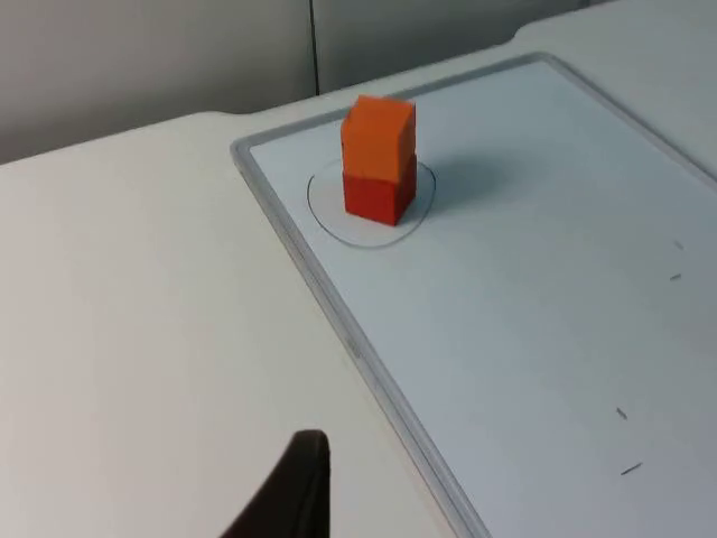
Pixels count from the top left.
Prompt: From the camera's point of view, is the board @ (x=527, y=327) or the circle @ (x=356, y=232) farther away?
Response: circle

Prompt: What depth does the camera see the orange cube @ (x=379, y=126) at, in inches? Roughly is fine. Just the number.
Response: 22

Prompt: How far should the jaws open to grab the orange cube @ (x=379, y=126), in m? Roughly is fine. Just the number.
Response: 0.06

